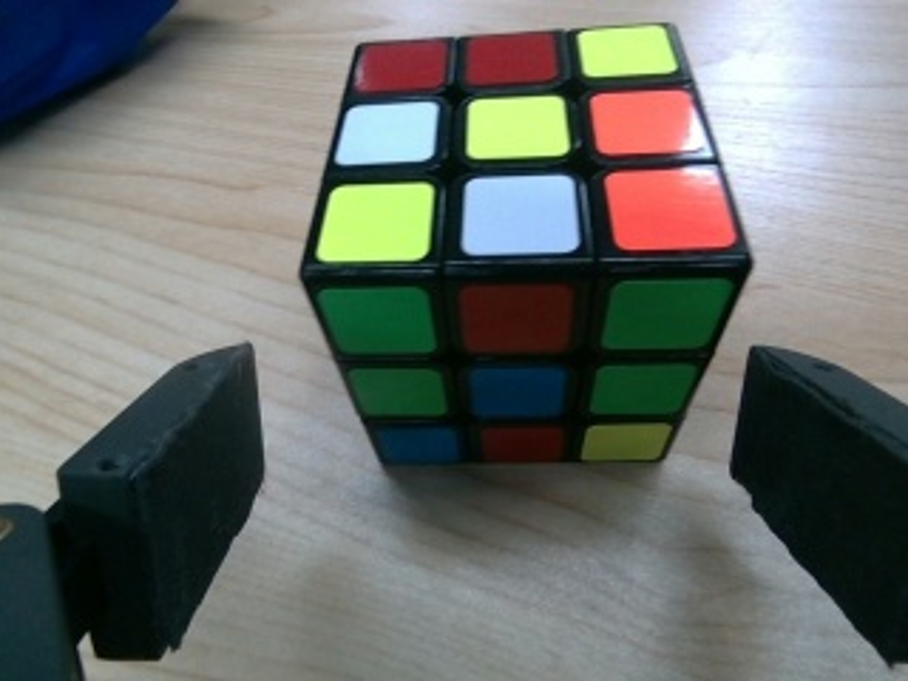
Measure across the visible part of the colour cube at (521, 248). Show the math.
Real size ≈ 5.5 cm
Opposite edges: (301, 261), (743, 236)
Size in pixels = √((743 - 301)² + (261 - 236)²) = 443 px
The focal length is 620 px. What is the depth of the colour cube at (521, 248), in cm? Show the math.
Depth = focal length × real size / size in pixels = 620 × 5.5 / 443 = 7.7 cm
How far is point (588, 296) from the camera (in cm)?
7.9
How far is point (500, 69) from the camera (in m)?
0.099
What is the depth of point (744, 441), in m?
0.091
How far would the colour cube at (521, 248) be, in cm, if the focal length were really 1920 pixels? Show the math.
Depth = focal length × real size / size in pixels = 1920 × 5.5 / 443 = 23.8 cm
